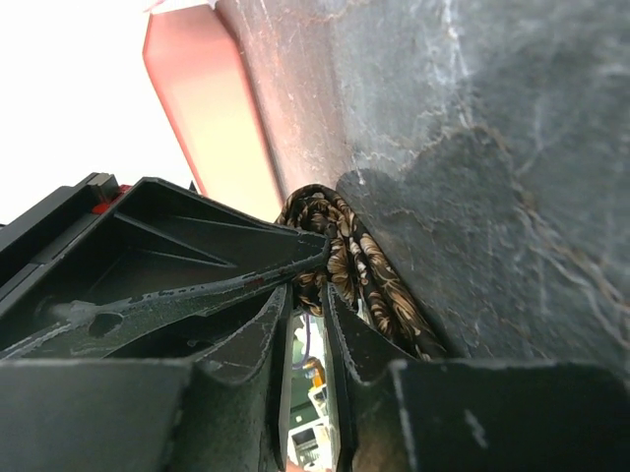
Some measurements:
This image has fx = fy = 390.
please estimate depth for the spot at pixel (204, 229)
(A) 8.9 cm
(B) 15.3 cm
B
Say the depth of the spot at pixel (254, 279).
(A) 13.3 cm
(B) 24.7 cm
A
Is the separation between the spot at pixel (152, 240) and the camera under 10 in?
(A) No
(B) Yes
B
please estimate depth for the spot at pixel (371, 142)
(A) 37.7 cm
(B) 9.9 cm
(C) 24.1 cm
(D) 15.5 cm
B
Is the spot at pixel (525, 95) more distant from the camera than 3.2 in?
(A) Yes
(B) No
B
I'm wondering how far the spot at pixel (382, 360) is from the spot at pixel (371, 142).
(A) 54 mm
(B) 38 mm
A
